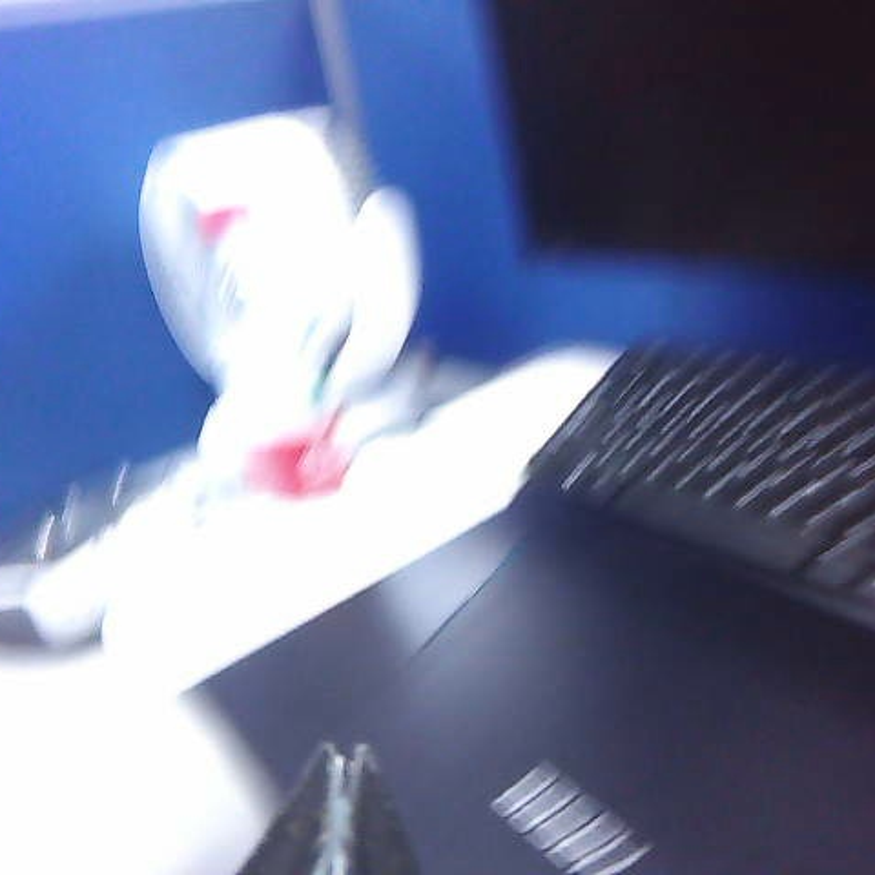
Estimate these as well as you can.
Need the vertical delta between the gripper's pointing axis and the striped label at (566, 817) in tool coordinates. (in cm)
Down: 18.5 cm

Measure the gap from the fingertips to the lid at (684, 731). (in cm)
About 25.6 cm

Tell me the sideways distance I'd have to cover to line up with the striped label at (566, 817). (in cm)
Right: 5.7 cm

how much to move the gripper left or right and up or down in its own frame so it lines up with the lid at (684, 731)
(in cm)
Right: 10.6 cm, down: 17.9 cm

